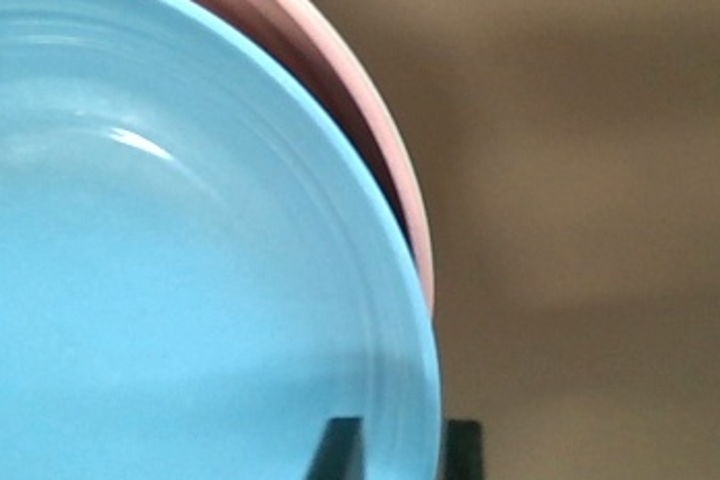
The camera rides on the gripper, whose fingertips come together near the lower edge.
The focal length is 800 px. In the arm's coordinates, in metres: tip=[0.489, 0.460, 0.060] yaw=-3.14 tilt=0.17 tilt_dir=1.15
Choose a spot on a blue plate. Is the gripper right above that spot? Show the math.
Blue plate: at (104, 270)
Spot straight below the gripper: (407, 470)
Offset right in the image ≈ -0.067 m
Offset up in the image ≈ 0.037 m
Image right, in the arm's axes = (cos(yaw), sin(yaw)) = (cos(-3.14), sin(-3.14)) = (-1.000, -0.002)
Image up, in the arm's axes = (-sin(yaw), cos(yaw)) = (0.002, -1.000)
Move = offset right * image right + offset up * image up = -0.067 * (-1.000, -0.002) + 0.037 * (0.002, -1.000) = (0.067, -0.037) m
Goal = tip + move = (0.489, 0.460) + (0.067, -0.037) = (0.556, 0.423) m
Length of the move = sqrt(0.067^2 + (-0.037)^2) = 0.077 m
Lined up (within 0.02 m)? 0.077 >= 0.02, so no
